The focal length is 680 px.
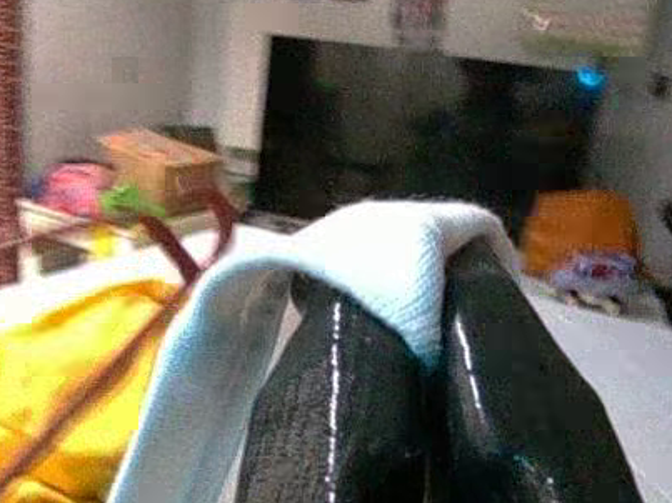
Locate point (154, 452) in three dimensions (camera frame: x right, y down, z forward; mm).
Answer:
(-23, 25, 87)

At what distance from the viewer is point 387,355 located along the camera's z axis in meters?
0.066

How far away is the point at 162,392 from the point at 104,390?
258 mm

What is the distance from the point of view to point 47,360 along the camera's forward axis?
34.3 centimetres

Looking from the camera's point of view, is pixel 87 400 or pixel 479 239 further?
pixel 87 400

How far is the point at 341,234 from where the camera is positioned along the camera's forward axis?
3.09 inches

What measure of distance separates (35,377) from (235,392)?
0.948 feet

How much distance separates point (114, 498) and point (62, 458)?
9.21 inches

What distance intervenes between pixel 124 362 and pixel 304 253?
278mm

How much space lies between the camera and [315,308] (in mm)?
76

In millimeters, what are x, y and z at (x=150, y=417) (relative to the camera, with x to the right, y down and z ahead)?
(-23, 20, 84)

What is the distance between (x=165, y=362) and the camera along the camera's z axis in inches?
3.25

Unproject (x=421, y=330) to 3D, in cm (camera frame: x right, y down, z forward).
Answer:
(0.8, 0.8, 6.8)

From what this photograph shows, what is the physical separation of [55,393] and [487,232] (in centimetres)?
29.3

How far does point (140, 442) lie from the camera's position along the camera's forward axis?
86mm

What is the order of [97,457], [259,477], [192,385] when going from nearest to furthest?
[259,477], [192,385], [97,457]

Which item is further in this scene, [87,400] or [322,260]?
[87,400]

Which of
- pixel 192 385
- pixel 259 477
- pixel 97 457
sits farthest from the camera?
pixel 97 457

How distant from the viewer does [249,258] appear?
7.9 centimetres

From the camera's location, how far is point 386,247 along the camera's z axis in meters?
0.074

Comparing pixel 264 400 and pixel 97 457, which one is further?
pixel 97 457

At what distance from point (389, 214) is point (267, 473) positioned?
3.3cm

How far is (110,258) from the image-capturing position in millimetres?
781
